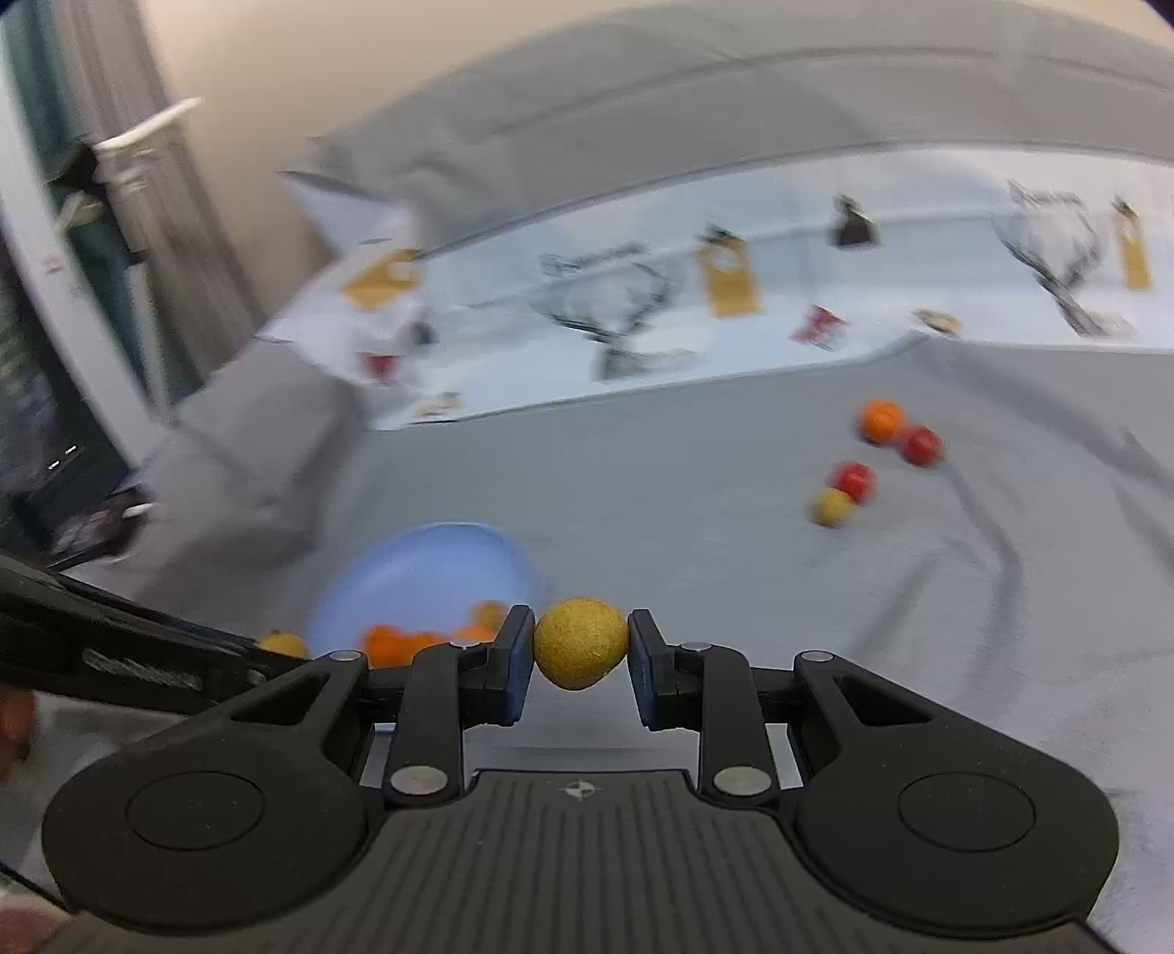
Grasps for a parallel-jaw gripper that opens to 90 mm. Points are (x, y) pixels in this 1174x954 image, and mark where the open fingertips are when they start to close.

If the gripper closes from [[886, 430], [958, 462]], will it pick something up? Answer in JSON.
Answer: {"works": false, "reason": "blocked"}

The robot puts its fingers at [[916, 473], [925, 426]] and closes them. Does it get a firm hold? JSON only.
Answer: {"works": true}

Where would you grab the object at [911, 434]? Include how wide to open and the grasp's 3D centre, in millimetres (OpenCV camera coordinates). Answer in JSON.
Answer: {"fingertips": [[894, 445], [949, 453]], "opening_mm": 48, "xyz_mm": [276, -34, 389]}

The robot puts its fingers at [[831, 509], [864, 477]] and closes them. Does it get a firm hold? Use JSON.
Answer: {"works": false, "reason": "finger_hits_object"}

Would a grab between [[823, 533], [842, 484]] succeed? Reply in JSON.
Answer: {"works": false, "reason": "finger_hits_object"}

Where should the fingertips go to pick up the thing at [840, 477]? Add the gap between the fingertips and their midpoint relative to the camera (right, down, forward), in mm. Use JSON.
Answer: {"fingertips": [[824, 482], [872, 503]], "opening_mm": 44, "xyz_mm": [200, 1, 383]}

